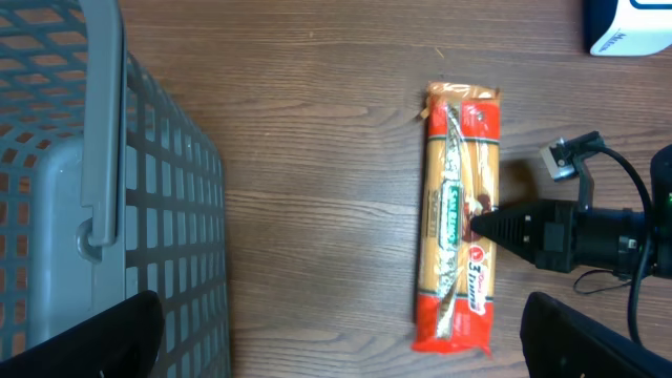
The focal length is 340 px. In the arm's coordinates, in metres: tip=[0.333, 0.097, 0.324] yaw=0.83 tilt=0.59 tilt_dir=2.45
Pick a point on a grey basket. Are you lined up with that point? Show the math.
Grey basket: at (112, 174)
Where the gripper would land: (345, 254)
Error right in the picture ≈ -0.112 m
Error up in the picture ≈ 0.050 m
Picture right, in the arm's axes = (cos(yaw), sin(yaw)) = (cos(0.83), sin(0.83)) = (0.675, 0.738)
Picture up, in the arm's axes = (-sin(yaw), cos(yaw)) = (-0.738, 0.675)
Move = error right × picture right + error up × picture up = -0.112 × (0.675, 0.738) + 0.050 × (-0.738, 0.675) = (-0.113, -0.049) m
Target = tip + move = (0.333, 0.097) + (-0.113, -0.049) = (0.220, 0.048) m
Length of the move = √((-0.113)² + (-0.049)²) = 0.123 m
Lined up (within 0.02 m)? 0.123 ≥ 0.02, so no
